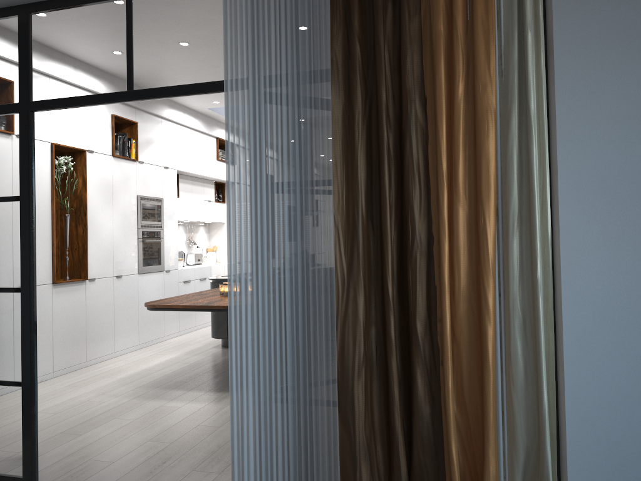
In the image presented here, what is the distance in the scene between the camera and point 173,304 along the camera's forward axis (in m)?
4.93

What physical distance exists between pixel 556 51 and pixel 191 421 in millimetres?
3485

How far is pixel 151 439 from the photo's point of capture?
12.5ft

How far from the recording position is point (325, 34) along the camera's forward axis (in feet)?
7.75

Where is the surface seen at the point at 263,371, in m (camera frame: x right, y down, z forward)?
(-0.25, 0.63, 2.42)

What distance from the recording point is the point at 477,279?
211 centimetres

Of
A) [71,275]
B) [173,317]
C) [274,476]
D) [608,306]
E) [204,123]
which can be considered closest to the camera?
[608,306]

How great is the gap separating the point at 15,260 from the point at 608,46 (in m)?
3.10

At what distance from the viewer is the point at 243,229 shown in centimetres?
245

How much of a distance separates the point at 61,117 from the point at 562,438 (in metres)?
5.52

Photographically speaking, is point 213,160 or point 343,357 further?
point 213,160

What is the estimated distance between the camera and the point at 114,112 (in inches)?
263

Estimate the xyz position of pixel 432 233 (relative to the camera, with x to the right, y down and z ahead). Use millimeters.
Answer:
(442, 29, 2184)

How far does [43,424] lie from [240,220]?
113 inches

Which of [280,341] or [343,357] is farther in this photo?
[280,341]

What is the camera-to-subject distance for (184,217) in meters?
8.60

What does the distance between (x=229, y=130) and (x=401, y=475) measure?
1.59 m

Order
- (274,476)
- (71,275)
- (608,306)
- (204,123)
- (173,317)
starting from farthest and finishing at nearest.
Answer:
(204,123)
(173,317)
(71,275)
(274,476)
(608,306)

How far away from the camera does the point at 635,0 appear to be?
2075mm

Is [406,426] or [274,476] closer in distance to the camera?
[406,426]

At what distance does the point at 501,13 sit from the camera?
2150mm

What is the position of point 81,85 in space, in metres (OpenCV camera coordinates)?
(-1.30, -0.76, 3.01)

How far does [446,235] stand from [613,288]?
2.14 feet
